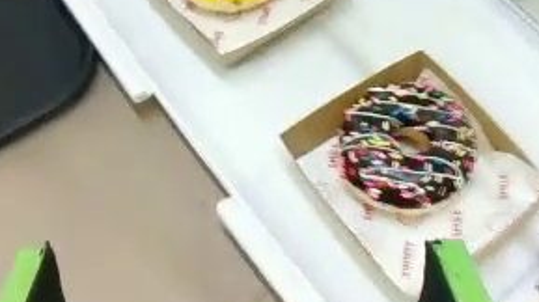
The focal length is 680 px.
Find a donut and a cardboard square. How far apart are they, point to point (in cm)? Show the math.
Donut: at (409, 179), depth: about 40.1 cm
Cardboard square: at (504, 191), depth: about 39.9 cm
Gap in the image plane: about 6.1 cm
Depth gap = 40.1 - 39.9 = 0.2 cm
Distance = sqrt(gap in the image plane^2 + depth gap^2) = sqrt(6.1^2 + 0.2^2) = 6.1 cm
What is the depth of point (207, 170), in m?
0.461
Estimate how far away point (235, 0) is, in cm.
51.5
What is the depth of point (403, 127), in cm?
43.4
